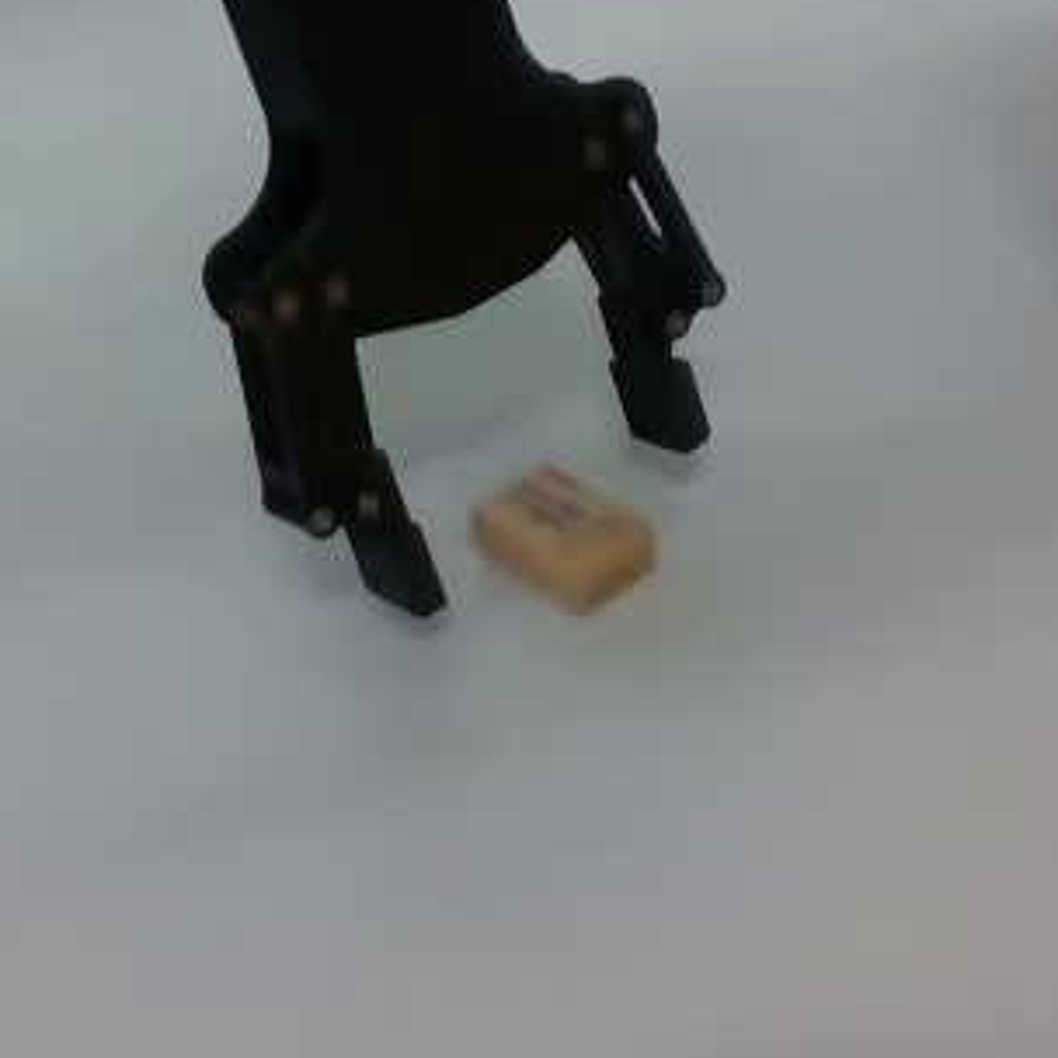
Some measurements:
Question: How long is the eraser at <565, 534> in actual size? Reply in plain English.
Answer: The longest measurement of the eraser at <565, 534> is around 35 mm.

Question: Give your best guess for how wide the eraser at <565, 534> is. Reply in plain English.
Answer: From the image, the width of the eraser at <565, 534> is estimated at 24 mm.

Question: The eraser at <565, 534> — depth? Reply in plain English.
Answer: The eraser at <565, 534> lies at roughly 421 mm from the camera.

